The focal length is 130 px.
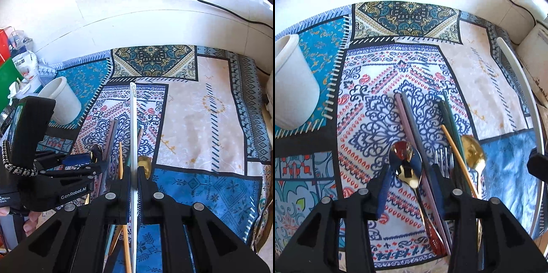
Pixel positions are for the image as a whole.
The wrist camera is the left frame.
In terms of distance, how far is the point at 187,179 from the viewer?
7.13 inches

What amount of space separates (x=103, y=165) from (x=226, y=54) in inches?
15.71

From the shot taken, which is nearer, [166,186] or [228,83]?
[166,186]

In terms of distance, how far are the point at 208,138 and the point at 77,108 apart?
29.5 centimetres

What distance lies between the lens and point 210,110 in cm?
23.1

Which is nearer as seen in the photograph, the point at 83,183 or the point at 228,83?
the point at 83,183

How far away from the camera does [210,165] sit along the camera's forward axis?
0.182 metres

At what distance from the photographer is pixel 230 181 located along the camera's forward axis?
0.158 metres

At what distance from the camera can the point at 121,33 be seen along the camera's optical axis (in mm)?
277

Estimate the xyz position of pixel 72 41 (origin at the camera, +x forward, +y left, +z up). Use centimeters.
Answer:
(30.9, 21.0, 32.3)

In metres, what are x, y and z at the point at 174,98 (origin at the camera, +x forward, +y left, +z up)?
(0.264, -0.083, 0.081)

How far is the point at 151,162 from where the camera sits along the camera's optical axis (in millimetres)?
207

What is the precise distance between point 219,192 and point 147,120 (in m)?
0.183

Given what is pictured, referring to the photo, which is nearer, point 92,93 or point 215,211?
point 215,211

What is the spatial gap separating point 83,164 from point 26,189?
15.7 centimetres

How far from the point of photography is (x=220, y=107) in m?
0.230

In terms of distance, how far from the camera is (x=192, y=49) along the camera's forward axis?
26.1 cm
